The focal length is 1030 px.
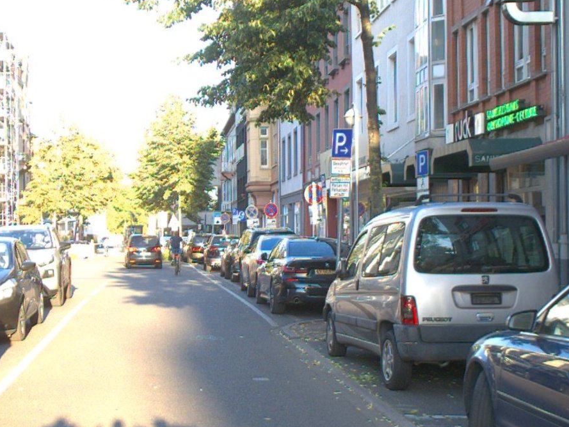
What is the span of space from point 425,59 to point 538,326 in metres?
19.3

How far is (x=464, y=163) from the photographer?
67.9 feet

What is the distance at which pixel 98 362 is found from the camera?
40.1ft

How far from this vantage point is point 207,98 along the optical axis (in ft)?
56.1

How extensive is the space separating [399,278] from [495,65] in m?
11.8

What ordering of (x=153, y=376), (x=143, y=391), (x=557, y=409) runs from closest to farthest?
(x=557, y=409), (x=143, y=391), (x=153, y=376)

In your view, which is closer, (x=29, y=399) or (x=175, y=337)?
(x=29, y=399)

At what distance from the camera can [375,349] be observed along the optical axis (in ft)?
37.2

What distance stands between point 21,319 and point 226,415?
20.4 feet

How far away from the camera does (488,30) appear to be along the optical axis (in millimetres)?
21953

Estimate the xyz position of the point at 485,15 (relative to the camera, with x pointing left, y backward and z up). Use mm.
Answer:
(-4154, -21995, 3913)

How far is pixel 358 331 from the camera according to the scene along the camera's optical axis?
11904mm

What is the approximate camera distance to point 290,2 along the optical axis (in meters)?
16.7

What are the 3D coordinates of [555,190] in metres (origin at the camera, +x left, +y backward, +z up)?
(-4.55, -17.92, 0.37)

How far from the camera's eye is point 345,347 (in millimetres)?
12876

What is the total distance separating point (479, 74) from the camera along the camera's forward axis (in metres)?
22.6

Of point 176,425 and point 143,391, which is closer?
point 176,425

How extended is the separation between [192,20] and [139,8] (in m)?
0.96

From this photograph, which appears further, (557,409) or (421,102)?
(421,102)

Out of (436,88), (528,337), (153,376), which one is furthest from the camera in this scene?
(436,88)

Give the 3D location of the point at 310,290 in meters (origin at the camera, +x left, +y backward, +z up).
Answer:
(-0.46, -19.20, -1.37)

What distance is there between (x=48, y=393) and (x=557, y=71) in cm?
1136

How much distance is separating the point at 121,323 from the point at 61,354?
462 centimetres
